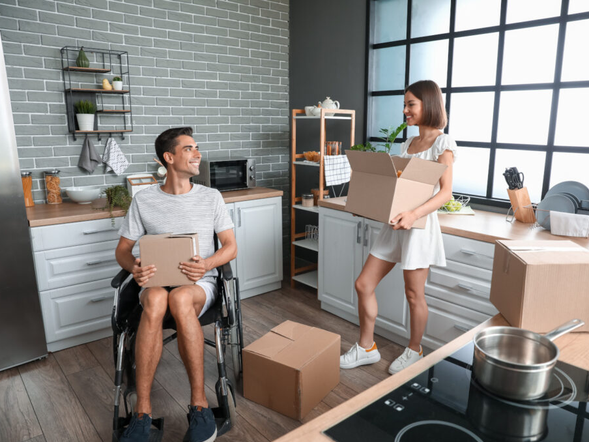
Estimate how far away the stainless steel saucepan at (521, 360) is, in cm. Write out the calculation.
Edges: (475, 334), (583, 325)
Physical size ≈ 20.6 cm
Apparent size = √((583 − 475)² + (334 − 325)²) = 108 px
Focal length ≈ 450 px
Distance = focal length × physical size / apparent size = 450 × 20.6 / 108 = 85.8 cm
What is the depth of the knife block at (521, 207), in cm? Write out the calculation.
Edges: (516, 188), (526, 223)
Physical size ≈ 21.2 cm
Apparent size = √((526 − 516)² + (223 − 188)²) = 36 px
Distance = focal length × physical size / apparent size = 450 × 21.2 / 36 = 265.0 cm
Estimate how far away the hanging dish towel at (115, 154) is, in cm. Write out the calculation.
Edges: (114, 138), (115, 174)
Physical size ≈ 26.2 cm
Apparent size = √((115 − 114)² + (174 − 138)²) = 36 px
Distance = focal length × physical size / apparent size = 450 × 26.2 / 36 = 327.5 cm
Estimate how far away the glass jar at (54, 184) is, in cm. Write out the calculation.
Edges: (51, 170), (54, 204)
Physical size ≈ 23.4 cm
Apparent size = √((54 − 51)² + (204 − 170)²) = 34 px
Distance = focal length × physical size / apparent size = 450 × 23.4 / 34 = 309.7 cm
